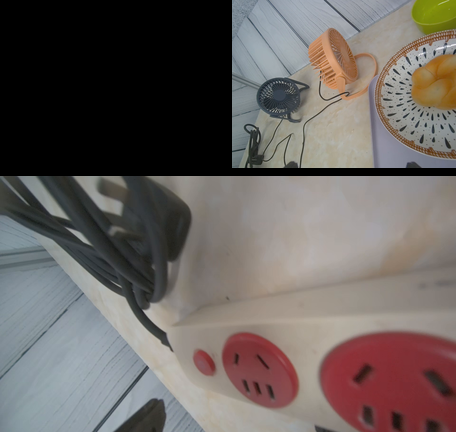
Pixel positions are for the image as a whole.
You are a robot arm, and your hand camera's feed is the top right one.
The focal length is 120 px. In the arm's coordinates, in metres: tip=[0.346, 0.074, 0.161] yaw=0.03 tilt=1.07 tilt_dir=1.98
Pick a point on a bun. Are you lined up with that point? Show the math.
Bun: at (447, 80)
Going straight down, the gripper lands at: (398, 164)
Error right in the picture ≈ 0.098 m
Error up in the picture ≈ 0.102 m
Picture right, in the arm's axes = (cos(yaw), sin(yaw)) = (cos(0.03), sin(0.03)) = (1.000, 0.030)
Picture up, in the arm's axes = (-sin(yaw), cos(yaw)) = (-0.030, 1.000)
Move = error right * picture right + error up * picture up = 0.098 * (1.000, 0.030) + 0.102 * (-0.030, 1.000) = (0.095, 0.105) m
Goal = tip + move = (0.346, 0.074) + (0.095, 0.105) = (0.441, 0.179) m
Length of the move = sqrt(0.095^2 + 0.105^2) = 0.142 m
Lined up (within 0.02 m)? 0.142 >= 0.02, so no
